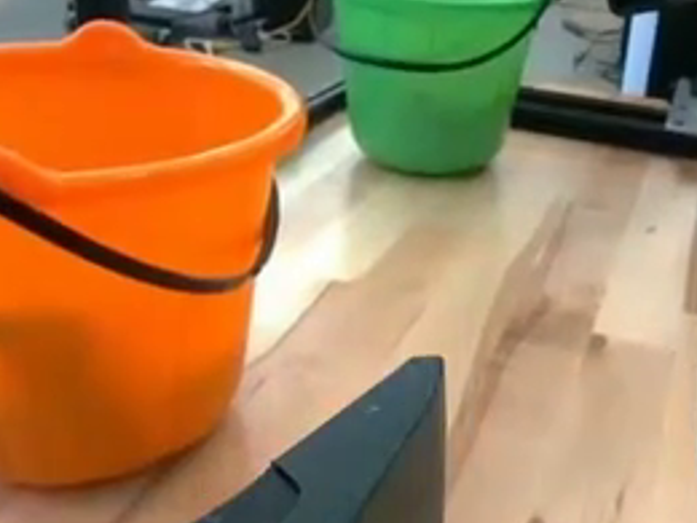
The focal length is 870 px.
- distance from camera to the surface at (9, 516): 332 mm.
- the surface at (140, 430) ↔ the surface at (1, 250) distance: 90 mm.
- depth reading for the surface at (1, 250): 263 mm.
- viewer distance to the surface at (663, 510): 324 mm.
